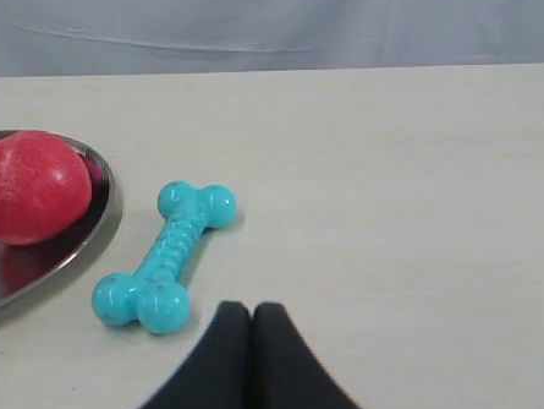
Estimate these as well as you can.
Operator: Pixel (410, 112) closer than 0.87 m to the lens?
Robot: Yep
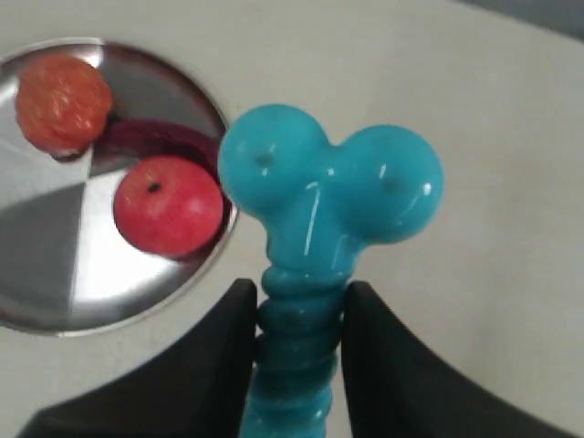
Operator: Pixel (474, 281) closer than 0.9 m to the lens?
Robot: Yep
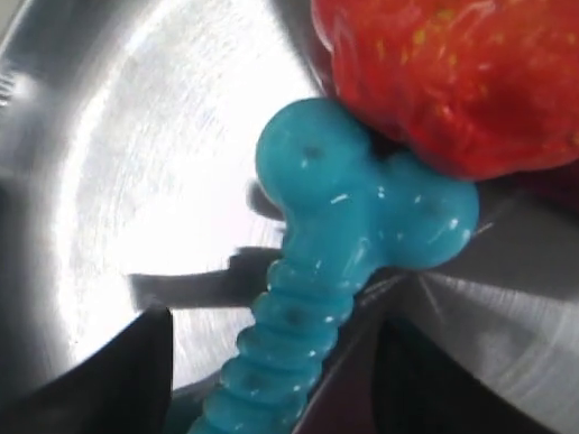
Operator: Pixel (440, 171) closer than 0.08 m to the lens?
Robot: Nope
